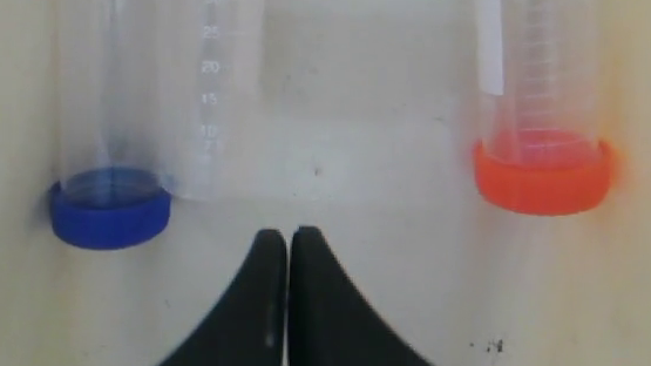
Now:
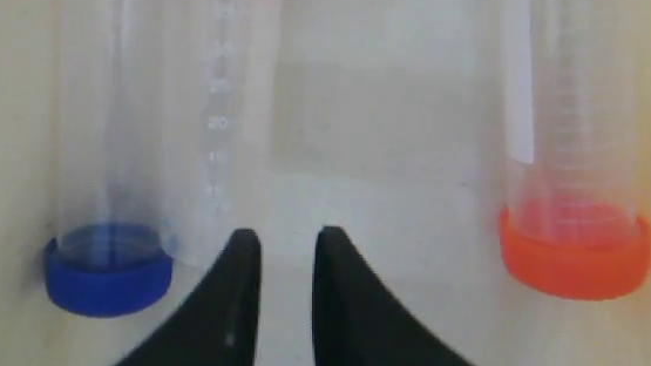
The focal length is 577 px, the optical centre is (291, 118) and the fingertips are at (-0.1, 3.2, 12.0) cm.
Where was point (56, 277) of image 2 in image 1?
[62, 216]
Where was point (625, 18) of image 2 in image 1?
out of view
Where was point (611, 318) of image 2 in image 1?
[576, 233]
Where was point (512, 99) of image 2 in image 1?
[483, 37]
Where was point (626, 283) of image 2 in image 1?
[589, 199]
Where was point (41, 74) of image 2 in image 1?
[39, 28]
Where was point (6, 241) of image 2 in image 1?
[13, 182]
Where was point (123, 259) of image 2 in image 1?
[124, 198]
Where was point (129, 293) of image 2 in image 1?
[131, 228]
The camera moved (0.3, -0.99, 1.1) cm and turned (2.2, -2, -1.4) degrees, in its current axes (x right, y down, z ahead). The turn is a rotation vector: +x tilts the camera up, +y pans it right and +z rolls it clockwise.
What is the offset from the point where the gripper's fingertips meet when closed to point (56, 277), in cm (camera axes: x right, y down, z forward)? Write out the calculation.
Match in image 1: (62, 216)
Lens distortion: small
Without the rotation = (62, 216) rotated by (-2.2, 2, 1.4) degrees = (81, 232)
Parallax in y = 232 - 277 = -45 px
Pixels from centre = 232 - 118 = 114 px
Depth = (focal length * move down - pixels from centre * move ahead) / parallax = (577 * (-0.99) - 114 * 1.1) / (-45) = (-571.23 - 125.4) / (-45) = -696.63 / (-45) = 15.5 cm
Right of the camera = (x - centre x) * depth / focal length = (56 - 291) * 15.5 / 577 = -6.3 cm
Down from the camera = (y - centre y) * depth / focal length = (277 - 118) * 15.5 / 577 = 4.3 cm
From the fingertips = (right, down, depth) - fingertips = (-6.3, 4.3, 15.5) - (-0.1, 3.2, 12.0) = (-6.2, 1.1, 3.5) cm
Is that point where the fingertips would close? no
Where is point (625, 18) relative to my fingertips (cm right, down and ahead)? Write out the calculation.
Match in image 1: out of view, so can't triangulate
Depth ~ 13.9 cm
Right of the camera = (x - centre x) * depth / focal length = (625 - 291) * 13.9 / 577 = 8.0 cm
Down from the camera = (y - centre y) * depth / focal length = (18 - 118) * 13.9 / 577 = -2.4 cm
From the fingertips = (right, down, depth) - fingertips = (8.0, -2.4, 13.9) - (-0.1, 3.2, 12.0) = (8.1, -5.6, 1.9) cm
Is that point where the fingertips would close? no
